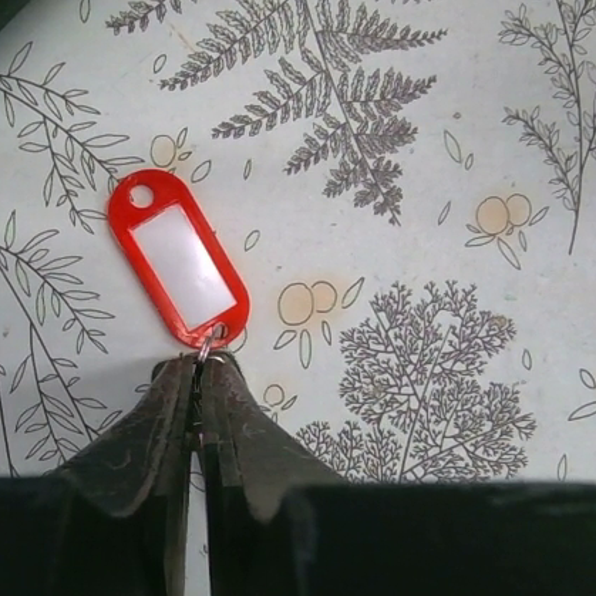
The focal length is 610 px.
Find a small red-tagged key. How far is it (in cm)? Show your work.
Pixel: (177, 258)
Edges: (130, 175), (227, 342)
Size in pixels = √((227 − 130)² + (342 − 175)²) = 193 px
Physical size ≈ 4.9 cm
Depth = focal length × physical size ÷ size in pixels = 610 × 4.9 ÷ 193 = 15.5 cm
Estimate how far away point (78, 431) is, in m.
0.16
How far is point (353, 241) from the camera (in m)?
0.16
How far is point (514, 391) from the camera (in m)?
0.17
